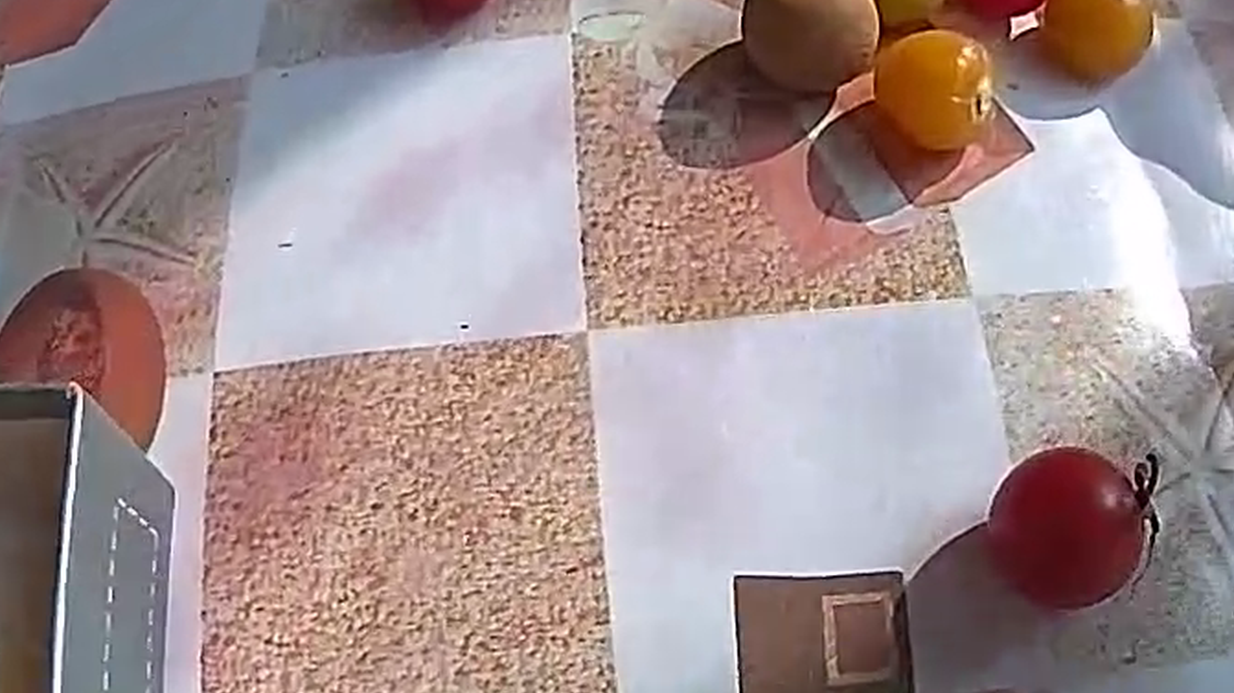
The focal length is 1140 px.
Operator: Is the red tomato at (1074, 528)'s width under 2 inches? True or false?
Robot: True.
Operator: Looking at this photo, what's the depth of the red tomato at (1074, 528), in inches? A rough figure will do.
Robot: 6 inches.
